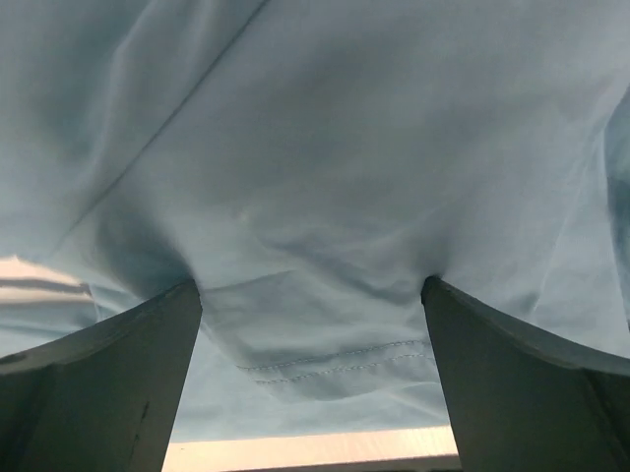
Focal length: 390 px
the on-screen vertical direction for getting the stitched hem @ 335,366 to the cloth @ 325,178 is up
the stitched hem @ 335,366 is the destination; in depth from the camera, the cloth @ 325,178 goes farther
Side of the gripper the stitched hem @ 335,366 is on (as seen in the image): right
